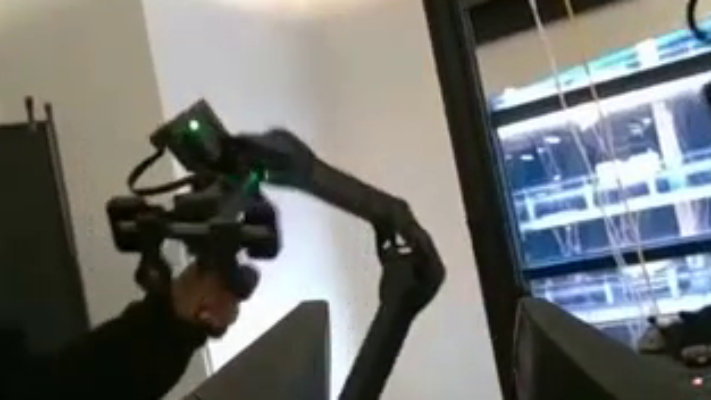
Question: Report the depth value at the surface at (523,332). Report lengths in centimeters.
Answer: 10.1cm

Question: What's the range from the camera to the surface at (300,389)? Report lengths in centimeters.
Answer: 7.8cm

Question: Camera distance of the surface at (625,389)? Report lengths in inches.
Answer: 3.0in

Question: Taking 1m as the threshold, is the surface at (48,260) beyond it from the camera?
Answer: yes

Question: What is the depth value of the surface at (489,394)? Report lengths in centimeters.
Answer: 378.1cm

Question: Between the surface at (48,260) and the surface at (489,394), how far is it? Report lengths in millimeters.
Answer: 2434mm

